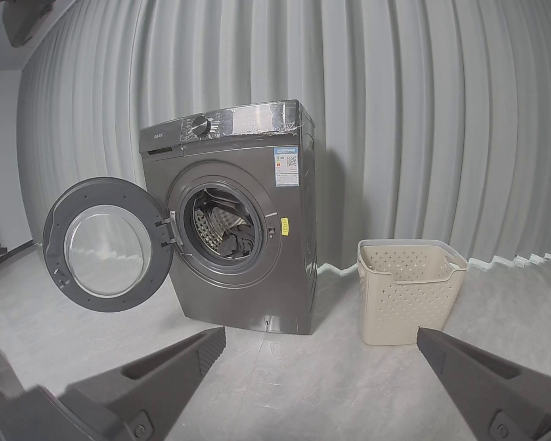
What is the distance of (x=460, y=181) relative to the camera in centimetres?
88.1

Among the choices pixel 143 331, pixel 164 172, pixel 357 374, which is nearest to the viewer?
pixel 357 374

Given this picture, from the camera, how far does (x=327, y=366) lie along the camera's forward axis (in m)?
0.616

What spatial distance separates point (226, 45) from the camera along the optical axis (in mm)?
963

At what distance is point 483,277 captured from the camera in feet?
2.738

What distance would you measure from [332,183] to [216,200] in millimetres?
605

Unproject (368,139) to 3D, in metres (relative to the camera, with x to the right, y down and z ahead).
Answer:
(0.481, -0.443, 0.985)

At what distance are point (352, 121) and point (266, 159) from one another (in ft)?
2.104

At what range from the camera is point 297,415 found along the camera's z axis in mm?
464

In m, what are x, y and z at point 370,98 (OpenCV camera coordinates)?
(0.468, -0.646, 0.911)

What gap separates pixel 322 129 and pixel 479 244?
1256 millimetres

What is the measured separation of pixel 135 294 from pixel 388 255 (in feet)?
3.258

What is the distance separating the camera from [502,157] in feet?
2.366

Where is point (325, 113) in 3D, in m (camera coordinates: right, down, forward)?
(0.247, -0.573, 1.007)

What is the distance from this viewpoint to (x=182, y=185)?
0.698 m

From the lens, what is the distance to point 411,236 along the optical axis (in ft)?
3.398

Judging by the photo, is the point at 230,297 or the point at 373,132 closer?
the point at 230,297

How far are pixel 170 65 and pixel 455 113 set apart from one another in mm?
1696

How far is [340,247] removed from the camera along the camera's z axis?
1.154 metres

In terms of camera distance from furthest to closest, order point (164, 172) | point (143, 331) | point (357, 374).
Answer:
point (143, 331) → point (164, 172) → point (357, 374)

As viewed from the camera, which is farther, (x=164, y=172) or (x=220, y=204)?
(x=220, y=204)

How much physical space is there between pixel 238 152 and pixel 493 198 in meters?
1.427
